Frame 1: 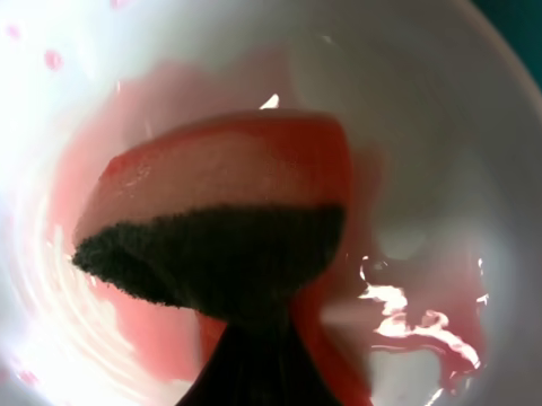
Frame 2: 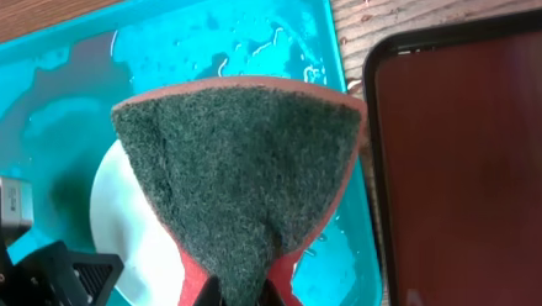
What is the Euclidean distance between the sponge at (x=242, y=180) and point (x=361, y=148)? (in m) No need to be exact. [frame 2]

0.24 meters

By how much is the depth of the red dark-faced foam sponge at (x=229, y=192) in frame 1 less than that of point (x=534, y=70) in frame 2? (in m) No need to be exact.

0.19 meters

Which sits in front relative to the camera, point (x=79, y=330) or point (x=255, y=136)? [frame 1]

point (x=255, y=136)

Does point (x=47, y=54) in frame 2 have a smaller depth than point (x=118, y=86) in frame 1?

no

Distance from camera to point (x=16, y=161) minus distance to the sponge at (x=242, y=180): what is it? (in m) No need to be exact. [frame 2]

0.30 meters

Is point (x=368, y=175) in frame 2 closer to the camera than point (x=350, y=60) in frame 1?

no

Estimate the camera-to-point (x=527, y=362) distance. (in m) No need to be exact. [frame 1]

0.10 meters

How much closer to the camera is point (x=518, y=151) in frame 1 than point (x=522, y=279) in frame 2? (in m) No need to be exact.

0.22 meters

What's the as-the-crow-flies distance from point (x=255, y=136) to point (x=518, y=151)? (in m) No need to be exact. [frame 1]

0.06 meters

